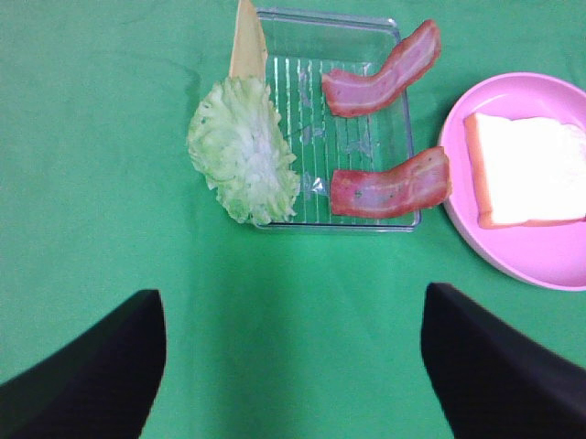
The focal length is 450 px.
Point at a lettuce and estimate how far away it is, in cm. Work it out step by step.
Location: (243, 151)
Opposite edges: (215, 84), (267, 223)
Size in pixels = √((267 - 215)² + (223 - 84)²) = 148 px
Real size ≈ 10.6 cm
Distance = focal length · real size / size in pixels = 450 · 10.6 / 148 = 32.2 cm
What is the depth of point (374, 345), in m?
0.37
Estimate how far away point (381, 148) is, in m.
0.42
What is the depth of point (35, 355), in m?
0.32
